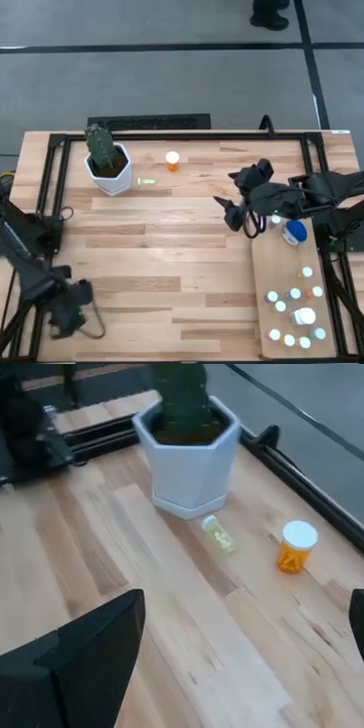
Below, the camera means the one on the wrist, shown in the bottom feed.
- How far forward must the end effector still travel before its fingertips draw even with the orange bottle at pixel (297,546) in cm?
= 29.4
- Which way, and how far, should the hand shift sideways to be centered on the small yellow-green vial at pixel (218,533) in cm?
= 1.3 left
- Measured only along the gripper's pointing direction, how far away from the fingertips is the small yellow-green vial at pixel (218,533) in cm?
= 38.5
- Please say whether the orange bottle at pixel (297,546) lies to the right of the robot's hand. Reply YES or NO.
= YES
